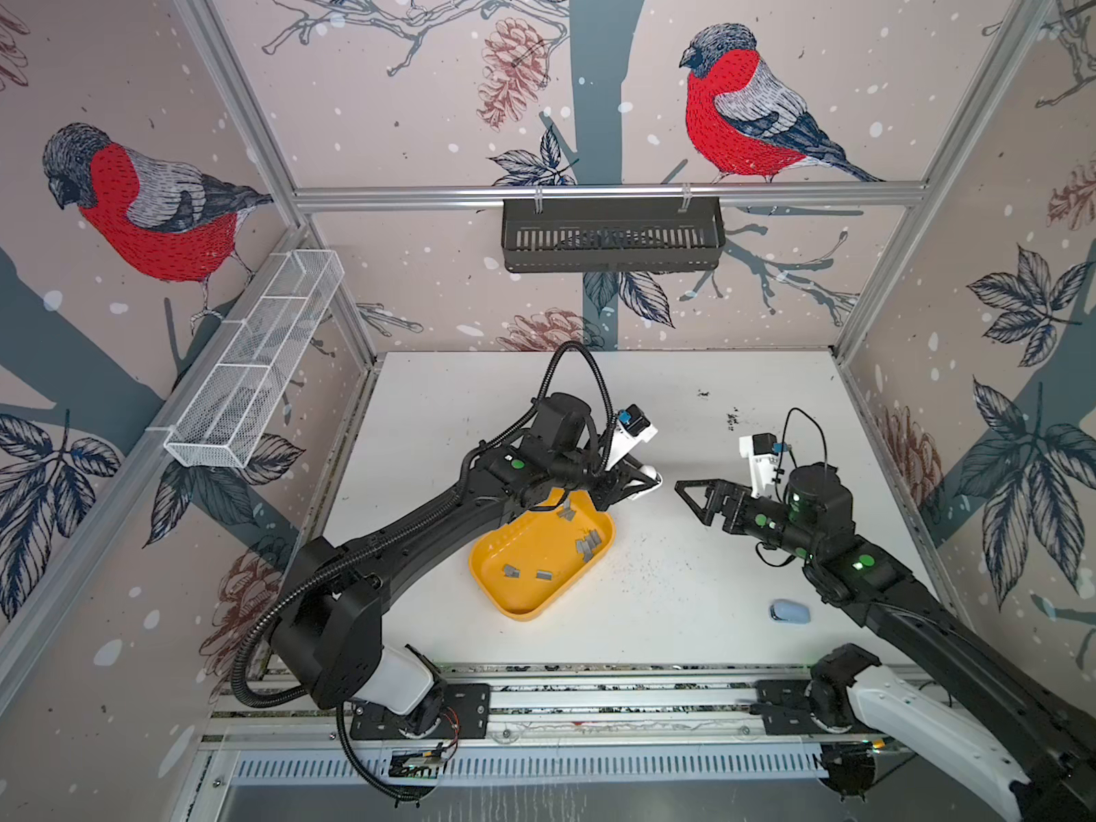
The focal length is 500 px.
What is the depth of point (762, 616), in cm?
83.7
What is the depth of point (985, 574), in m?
0.83
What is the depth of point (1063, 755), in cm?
40.7
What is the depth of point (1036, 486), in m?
0.72
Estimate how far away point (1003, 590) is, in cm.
79.7
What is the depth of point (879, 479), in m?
1.01
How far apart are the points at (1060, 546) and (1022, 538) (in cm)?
6.6
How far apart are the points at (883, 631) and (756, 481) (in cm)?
21.9
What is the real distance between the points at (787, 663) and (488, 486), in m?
0.59
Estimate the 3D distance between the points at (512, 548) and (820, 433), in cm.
58.1
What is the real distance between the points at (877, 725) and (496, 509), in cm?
53.6
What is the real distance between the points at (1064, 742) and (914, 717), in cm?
16.8
